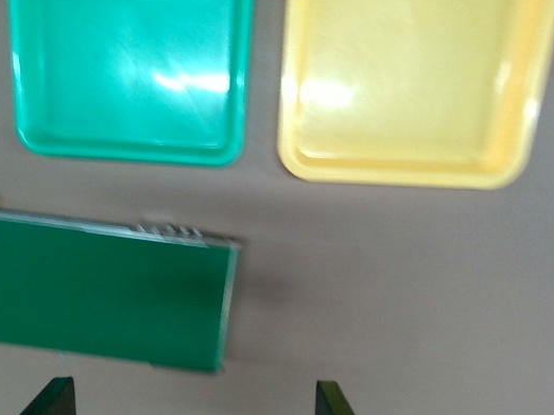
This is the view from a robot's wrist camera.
- How far is the yellow tray at (414,80) from the end effector fingertips?
- About 42.7 centimeters.
